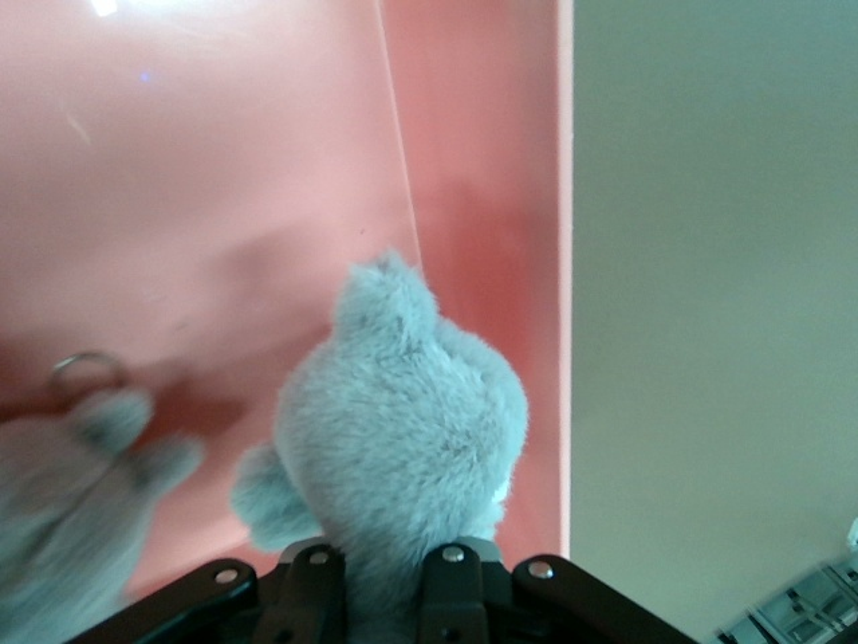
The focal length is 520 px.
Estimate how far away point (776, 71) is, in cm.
27.1
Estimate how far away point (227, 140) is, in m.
0.18
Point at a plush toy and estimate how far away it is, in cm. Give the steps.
Location: (389, 462)
Endpoints: (281, 394), (498, 520)
Span in pixels = sqrt((498 - 281)^2 + (520 - 394)^2) = 251 px
Actual span: about 6.1 cm
Depth = focal length * actual span / span in pixels = 520 * 6.1 / 251 = 12.6 cm
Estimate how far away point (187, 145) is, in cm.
17.9
